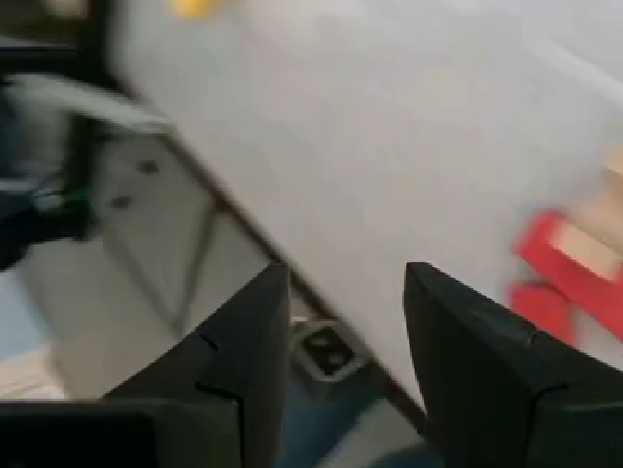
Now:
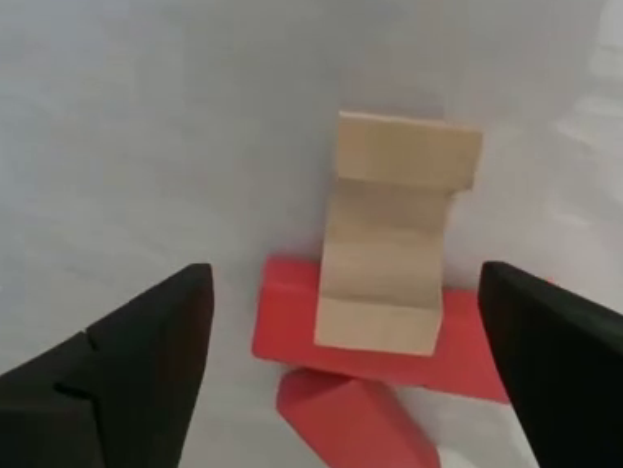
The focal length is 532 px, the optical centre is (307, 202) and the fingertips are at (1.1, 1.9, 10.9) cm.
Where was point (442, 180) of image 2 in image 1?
out of view
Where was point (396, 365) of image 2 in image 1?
[585, 282]
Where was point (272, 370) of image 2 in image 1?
[514, 267]
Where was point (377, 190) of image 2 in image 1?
out of view
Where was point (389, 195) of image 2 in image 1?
out of view
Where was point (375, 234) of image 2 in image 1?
[610, 207]
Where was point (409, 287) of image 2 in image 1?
[614, 238]
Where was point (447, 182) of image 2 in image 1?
out of view
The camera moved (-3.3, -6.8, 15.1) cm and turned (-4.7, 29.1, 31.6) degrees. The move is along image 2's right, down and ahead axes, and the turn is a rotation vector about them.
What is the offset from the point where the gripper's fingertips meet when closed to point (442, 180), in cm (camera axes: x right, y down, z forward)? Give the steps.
In image 1: out of view, so can't triangulate
Depth by eye ≈ 11.6 cm
Right of the camera = (x - centre x) * depth / focal length = (442 - 307) * 11.6 / 532 = 2.9 cm
Down from the camera = (y - centre y) * depth / focal length = (180 - 202) * 11.6 / 532 = -0.5 cm
Offset = (right, down, depth) - fingertips = (2.9, -0.5, 11.6) - (1.1, 1.9, 10.9) = (1.8, -2.4, 0.7) cm
Between the fingers? no
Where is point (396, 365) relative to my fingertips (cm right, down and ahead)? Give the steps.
In image 1: (585, 282)
Lens distortion: small
Corrected for the turn = (585, 282) rotated by (4.7, -29.1, -31.6) degrees = (294, 162)
Disparity in y = 162 - 365 = -203 px
Pixels from centre = 162 - 202 = -40 px
Depth = (focal length * move down - pixels from centre * move ahead) / disparity = (532 * (-6.8) - (-40) * 15.1) / (-203) = (-3617.6 - (-604)) / (-203) = -3013.6 / (-203) = 14.8 cm
Right of the camera = (x - centre x) * depth / focal length = (396 - 307) * 14.8 / 532 = 2.5 cm
Down from the camera = (y - centre y) * depth / focal length = (365 - 202) * 14.8 / 532 = 4.5 cm
Offset = (right, down, depth) - fingertips = (2.5, 4.5, 14.8) - (1.1, 1.9, 10.9) = (1.4, 2.6, 3.9) cm
Between the fingers? no
